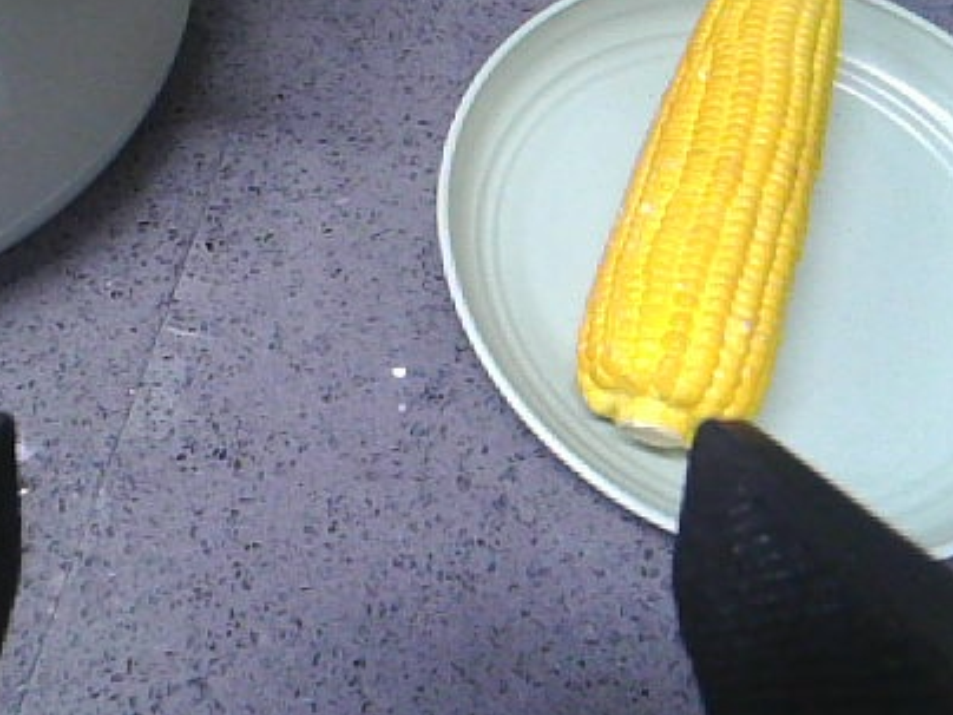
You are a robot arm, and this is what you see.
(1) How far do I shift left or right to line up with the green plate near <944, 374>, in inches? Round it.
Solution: right 7
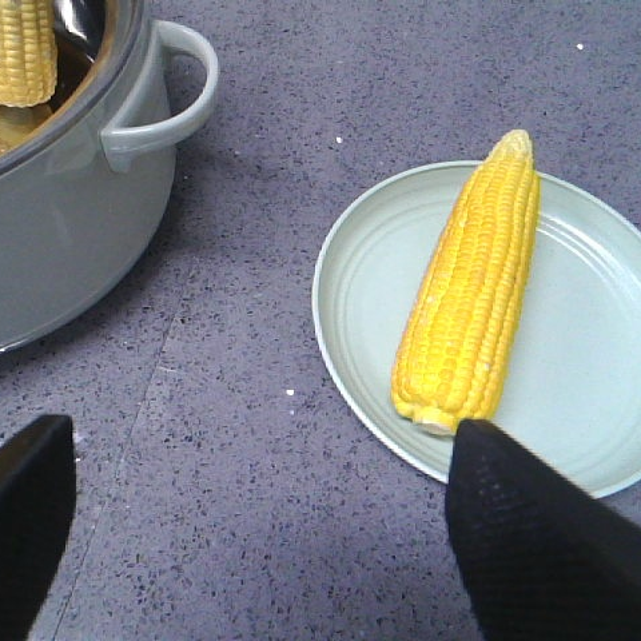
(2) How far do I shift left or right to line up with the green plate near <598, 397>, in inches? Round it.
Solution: right 7
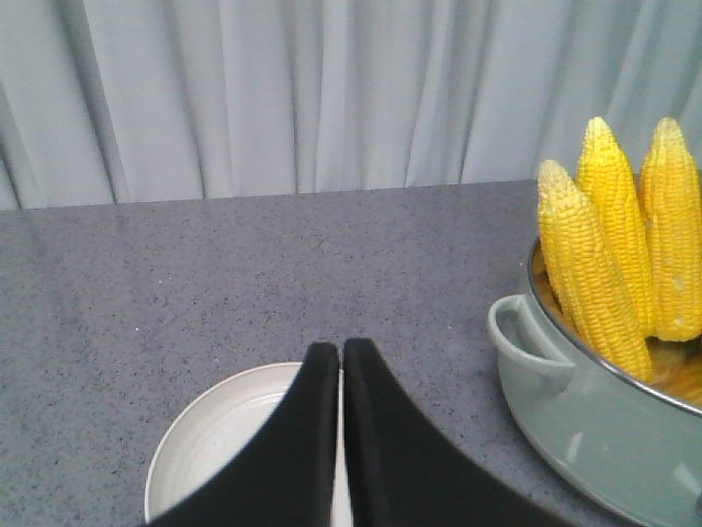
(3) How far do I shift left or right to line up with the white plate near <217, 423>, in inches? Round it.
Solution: left 4
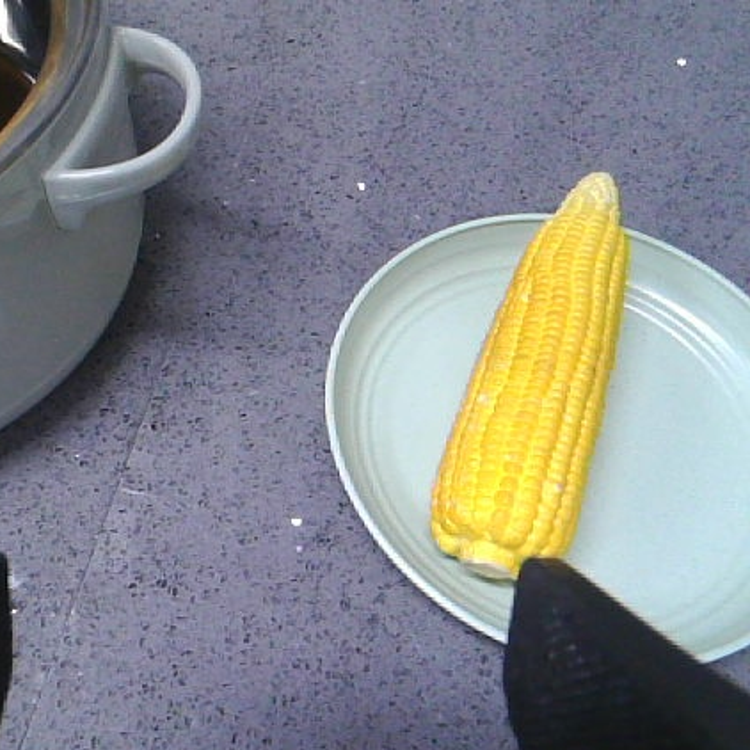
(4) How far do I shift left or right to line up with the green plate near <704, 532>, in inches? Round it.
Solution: right 7
